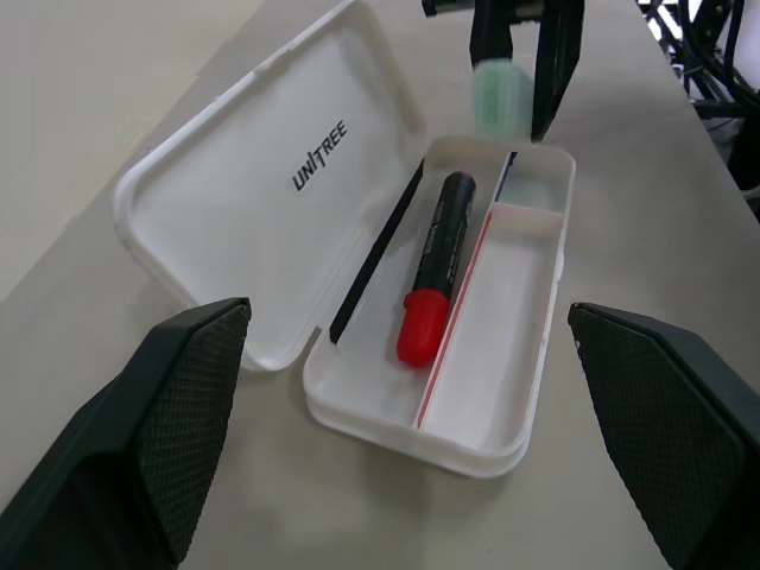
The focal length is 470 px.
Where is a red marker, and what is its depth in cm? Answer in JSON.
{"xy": [430, 271], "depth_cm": 21.4}
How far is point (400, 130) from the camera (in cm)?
28.2
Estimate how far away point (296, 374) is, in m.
0.190
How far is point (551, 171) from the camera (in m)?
0.273
